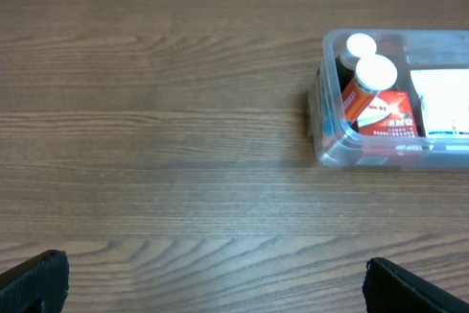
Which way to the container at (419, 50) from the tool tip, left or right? With respect to the fingers, the container at (419, 50) is located on the right.
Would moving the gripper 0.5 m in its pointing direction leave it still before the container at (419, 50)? no
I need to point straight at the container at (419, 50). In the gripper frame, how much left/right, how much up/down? To center the container at (419, 50) on the tool axis, the gripper moves 0.233 m right and 0.028 m up.
